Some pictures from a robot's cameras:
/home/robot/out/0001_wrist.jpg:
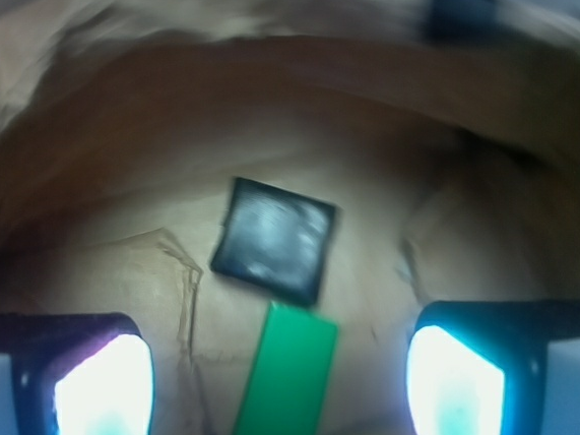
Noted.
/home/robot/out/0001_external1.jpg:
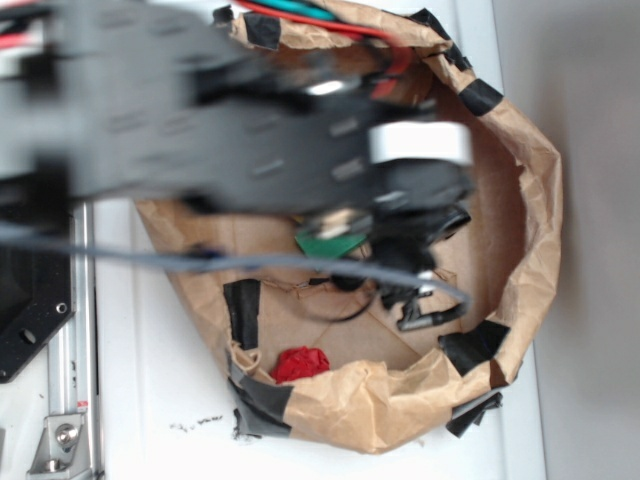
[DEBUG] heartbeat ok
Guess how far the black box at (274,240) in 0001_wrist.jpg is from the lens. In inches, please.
5.4 inches

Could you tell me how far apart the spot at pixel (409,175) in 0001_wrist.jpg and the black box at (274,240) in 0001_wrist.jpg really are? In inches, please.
3.1 inches

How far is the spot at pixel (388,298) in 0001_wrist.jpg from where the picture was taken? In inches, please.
6.1 inches

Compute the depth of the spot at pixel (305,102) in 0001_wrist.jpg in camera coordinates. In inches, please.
5.8 inches

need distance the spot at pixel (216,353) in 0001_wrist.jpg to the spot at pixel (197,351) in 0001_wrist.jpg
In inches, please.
0.3 inches

